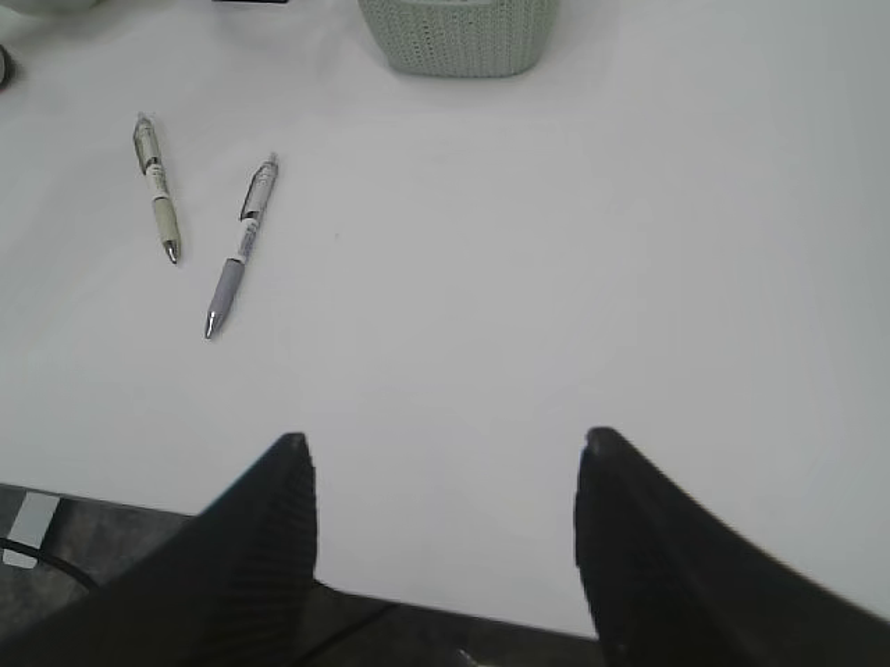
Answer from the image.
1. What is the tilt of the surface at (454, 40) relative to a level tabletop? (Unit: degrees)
82
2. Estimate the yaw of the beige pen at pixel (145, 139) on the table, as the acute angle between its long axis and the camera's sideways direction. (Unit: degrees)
67
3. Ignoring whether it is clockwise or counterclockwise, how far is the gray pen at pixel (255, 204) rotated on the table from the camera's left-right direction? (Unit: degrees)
81
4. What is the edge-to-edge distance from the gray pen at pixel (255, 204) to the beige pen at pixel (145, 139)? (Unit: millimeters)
38
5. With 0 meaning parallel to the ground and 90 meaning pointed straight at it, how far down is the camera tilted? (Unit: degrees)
63
